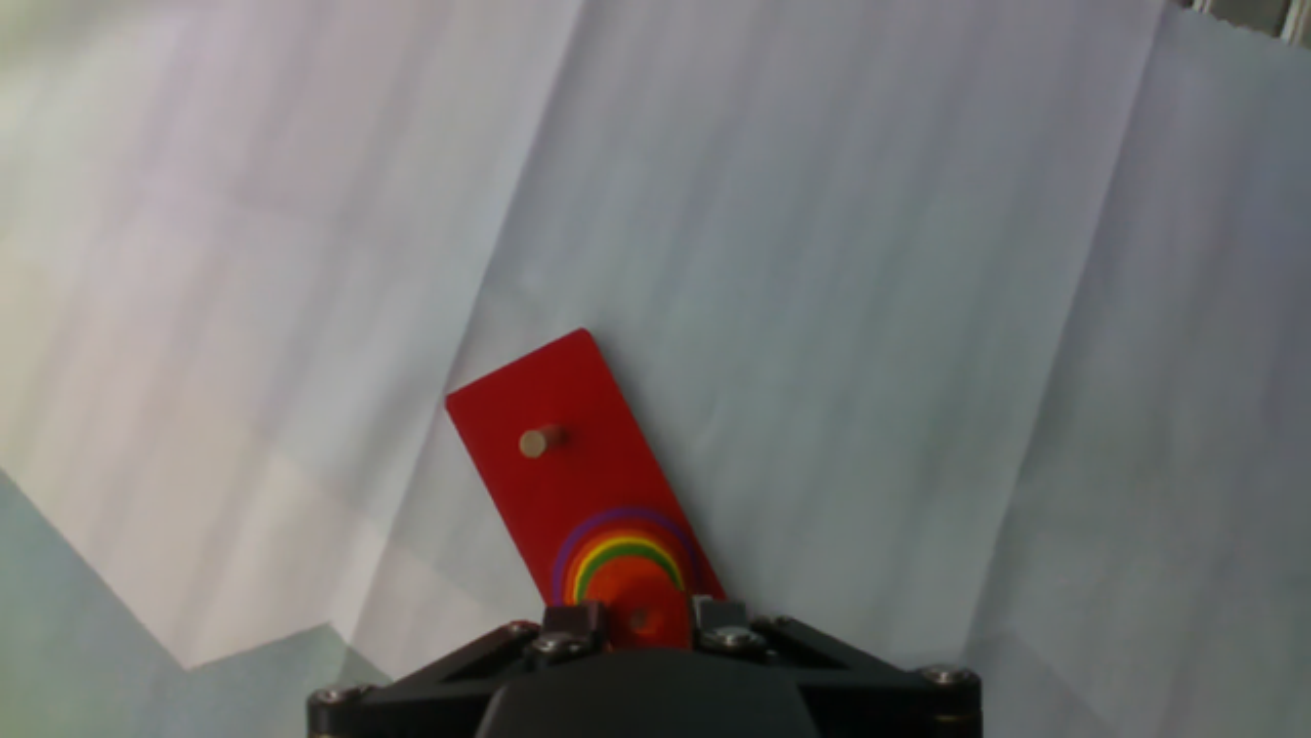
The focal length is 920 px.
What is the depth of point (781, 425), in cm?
35.2
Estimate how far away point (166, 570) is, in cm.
33.6
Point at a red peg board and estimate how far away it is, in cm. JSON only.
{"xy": [595, 480], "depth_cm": 33.6}
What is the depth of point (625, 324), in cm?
35.2
